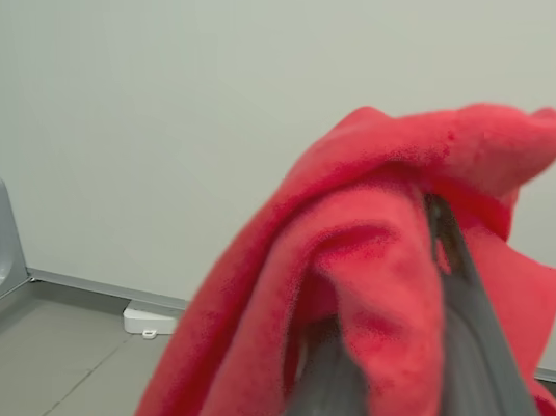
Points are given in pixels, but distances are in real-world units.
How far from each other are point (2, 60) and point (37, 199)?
0.212m

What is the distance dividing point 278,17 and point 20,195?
526 millimetres

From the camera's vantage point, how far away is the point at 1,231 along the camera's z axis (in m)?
0.932

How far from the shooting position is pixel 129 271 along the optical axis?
883mm

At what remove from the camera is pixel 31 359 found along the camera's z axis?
0.886m

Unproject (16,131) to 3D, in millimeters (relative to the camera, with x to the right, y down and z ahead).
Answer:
(-370, -113, 843)

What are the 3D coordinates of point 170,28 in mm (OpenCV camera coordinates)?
(-129, -221, 666)

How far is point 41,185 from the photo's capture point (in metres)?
0.873

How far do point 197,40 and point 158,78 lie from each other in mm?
80

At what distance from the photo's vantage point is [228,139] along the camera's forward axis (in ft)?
2.303

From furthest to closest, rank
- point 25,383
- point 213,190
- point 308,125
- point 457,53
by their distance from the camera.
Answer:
1. point 25,383
2. point 213,190
3. point 308,125
4. point 457,53

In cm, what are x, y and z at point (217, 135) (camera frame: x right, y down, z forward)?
(-7.7, -9.6, 70.6)

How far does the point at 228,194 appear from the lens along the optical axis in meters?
0.742

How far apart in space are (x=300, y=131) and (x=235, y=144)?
0.313 feet

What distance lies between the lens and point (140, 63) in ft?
2.315

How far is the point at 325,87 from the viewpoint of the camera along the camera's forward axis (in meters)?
0.614

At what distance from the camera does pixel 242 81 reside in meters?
0.657

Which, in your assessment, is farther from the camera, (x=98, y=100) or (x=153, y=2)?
(x=98, y=100)

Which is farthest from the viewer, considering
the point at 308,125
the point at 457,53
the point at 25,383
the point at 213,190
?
the point at 25,383

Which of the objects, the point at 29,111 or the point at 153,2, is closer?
the point at 153,2

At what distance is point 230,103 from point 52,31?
10.04 inches

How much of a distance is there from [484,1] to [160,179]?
1.637 feet

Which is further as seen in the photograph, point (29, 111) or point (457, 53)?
point (29, 111)
